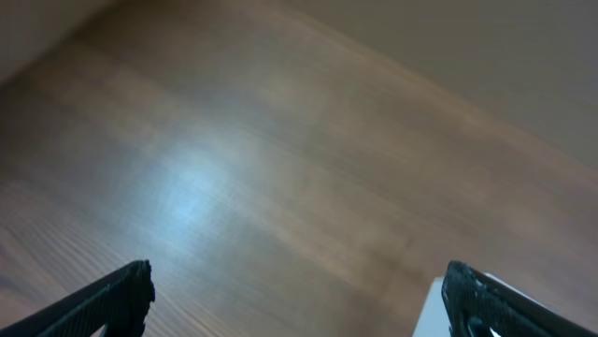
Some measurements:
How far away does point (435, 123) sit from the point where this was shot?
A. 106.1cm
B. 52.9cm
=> B
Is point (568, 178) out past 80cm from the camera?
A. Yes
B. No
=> B
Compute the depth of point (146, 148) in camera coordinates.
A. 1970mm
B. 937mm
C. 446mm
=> C
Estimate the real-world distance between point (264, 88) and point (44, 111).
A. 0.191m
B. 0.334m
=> B
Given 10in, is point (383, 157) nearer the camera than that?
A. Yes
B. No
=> B
